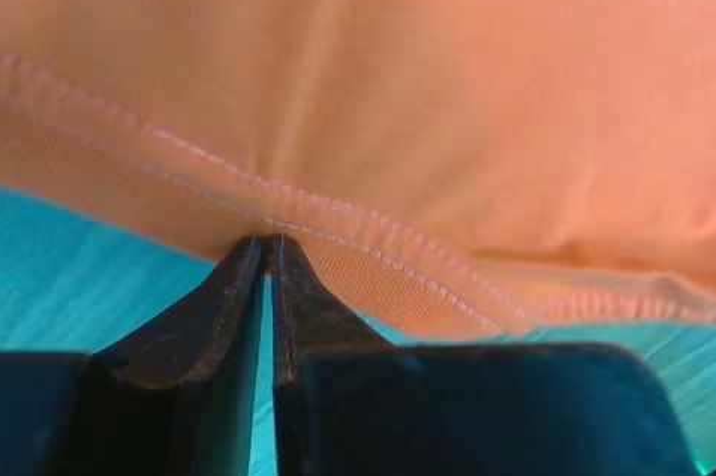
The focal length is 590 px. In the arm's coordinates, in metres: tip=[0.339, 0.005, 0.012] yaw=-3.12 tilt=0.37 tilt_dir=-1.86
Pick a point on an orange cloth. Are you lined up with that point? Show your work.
Orange cloth: at (450, 50)
Going straight down, the gripper lands at: (265, 240)
Gap right in the picture ≈ 0.044 m
Gap up in the picture ≈ 0.047 m
Picture right, in the arm's axes = (cos(yaw), sin(yaw)) = (cos(-3.12), sin(-3.12)) = (-1.000, -0.022)
Picture up, in the arm's axes = (-sin(yaw), cos(yaw)) = (0.022, -1.000)
Move = gap right × picture right + gap up × picture up = 0.044 × (-1.000, -0.022) + 0.047 × (0.022, -1.000) = (-0.043, -0.048) m
New position = tip + move = (0.339, 0.005) + (-0.043, -0.048) = (0.296, -0.043) m
Length of the move = √((-0.043)² + (-0.048)²) = 0.064 m
Lined up (within 0.02 m)? 0.064 ≥ 0.02, so no
